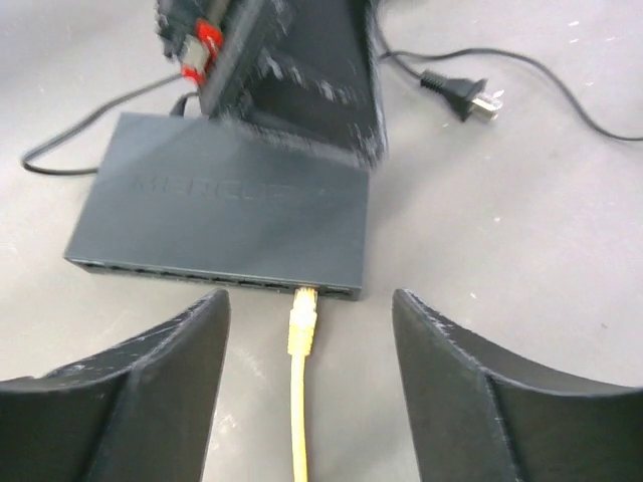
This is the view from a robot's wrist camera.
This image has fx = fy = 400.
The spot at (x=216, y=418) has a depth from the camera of 8 inches.
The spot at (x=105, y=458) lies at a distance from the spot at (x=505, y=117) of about 12 inches.
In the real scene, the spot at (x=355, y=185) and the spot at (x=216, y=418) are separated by 6 inches, point to point.
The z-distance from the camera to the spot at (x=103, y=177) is 9 inches.
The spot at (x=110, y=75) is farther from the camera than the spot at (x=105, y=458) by 9 inches.
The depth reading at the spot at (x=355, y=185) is 9 inches.
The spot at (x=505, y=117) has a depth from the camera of 11 inches.
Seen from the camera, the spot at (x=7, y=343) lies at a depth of 8 inches.
